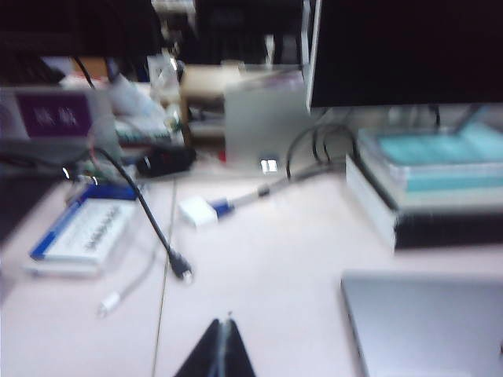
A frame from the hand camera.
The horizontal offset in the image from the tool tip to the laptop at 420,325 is 18 centimetres right.
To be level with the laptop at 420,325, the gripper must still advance 21 centimetres.
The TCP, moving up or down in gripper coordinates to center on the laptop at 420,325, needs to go 24 centimetres down.
